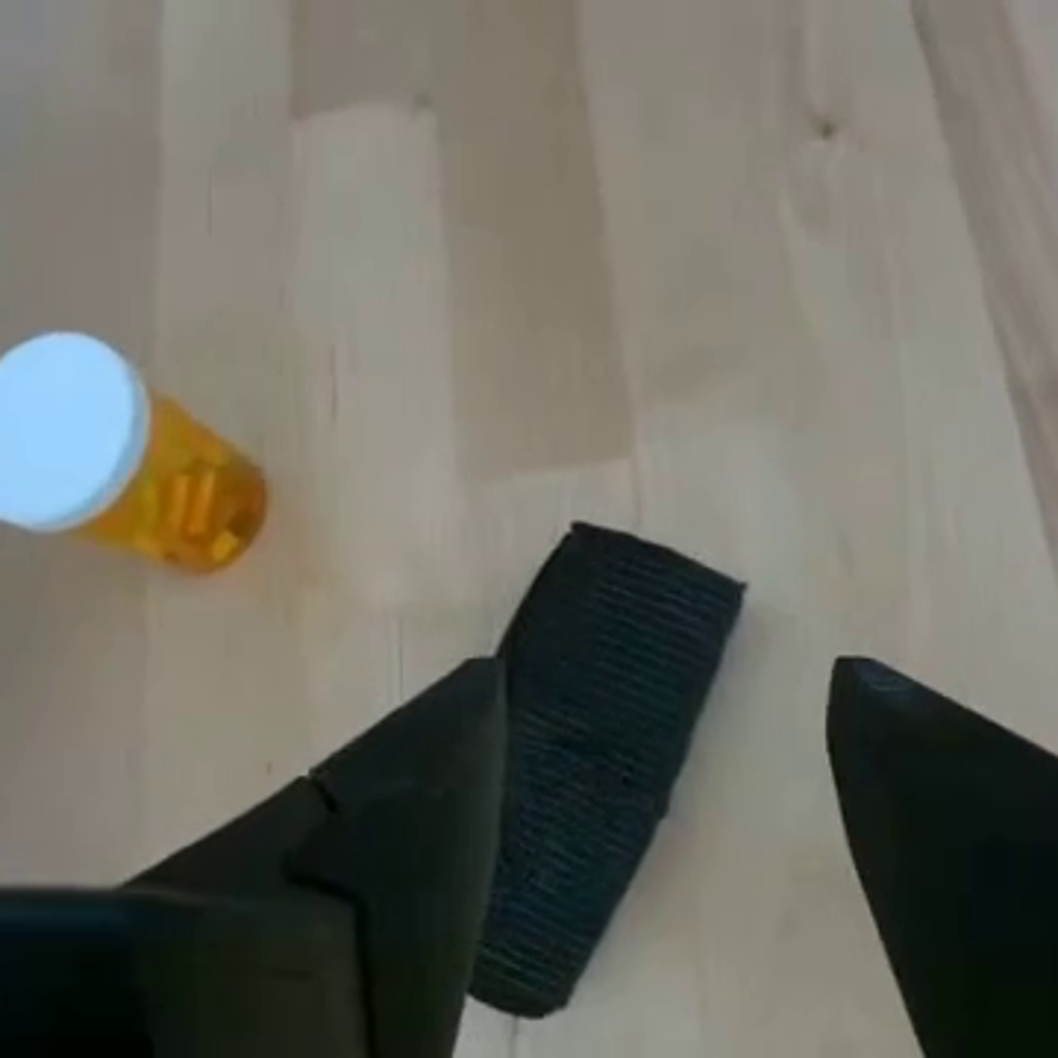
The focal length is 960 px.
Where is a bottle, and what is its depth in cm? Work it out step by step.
Location: (89, 459)
Endpoints: (95, 537), (136, 372)
Span in the image = sqrt((136 - 95)^2 + (537 - 372)^2) = 170 px
Real span: about 3.9 cm
Depth = focal length * real span / span in the image = 960 * 3.9 / 170 = 22.0 cm
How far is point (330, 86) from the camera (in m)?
0.303
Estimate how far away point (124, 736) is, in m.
0.258
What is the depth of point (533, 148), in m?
0.282
